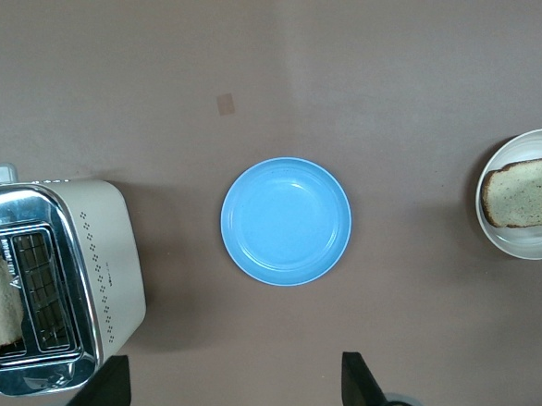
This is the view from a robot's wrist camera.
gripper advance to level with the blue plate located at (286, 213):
399 millimeters.
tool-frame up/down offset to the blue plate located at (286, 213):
Up by 47 millimeters.
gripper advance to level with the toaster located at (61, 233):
231 millimeters.
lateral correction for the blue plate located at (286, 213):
Right.
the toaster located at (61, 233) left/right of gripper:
Left.
